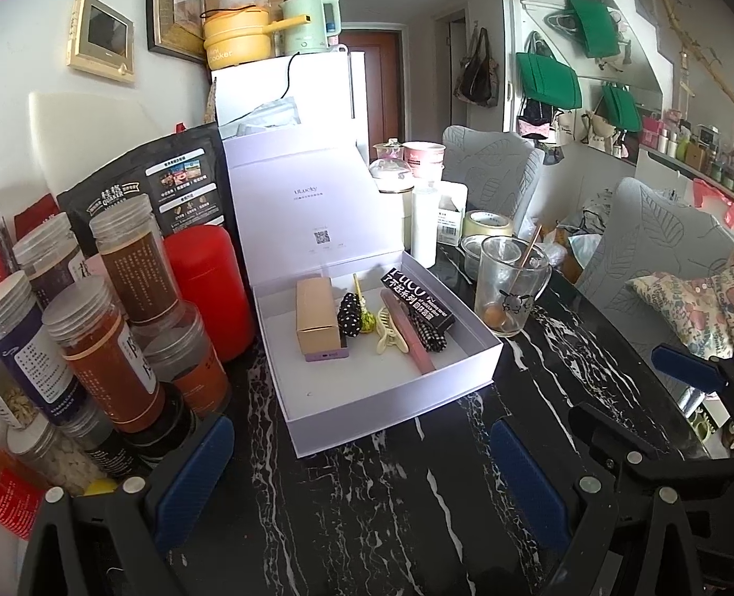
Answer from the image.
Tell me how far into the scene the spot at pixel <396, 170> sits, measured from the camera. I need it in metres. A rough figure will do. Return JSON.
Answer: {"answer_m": 0.50}
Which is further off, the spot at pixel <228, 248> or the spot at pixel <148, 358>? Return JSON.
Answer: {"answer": "spot at pixel <228, 248>"}
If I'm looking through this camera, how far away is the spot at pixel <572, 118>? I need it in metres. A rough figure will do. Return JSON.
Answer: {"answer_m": 1.68}
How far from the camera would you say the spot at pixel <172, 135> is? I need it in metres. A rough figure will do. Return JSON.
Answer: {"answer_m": 0.33}
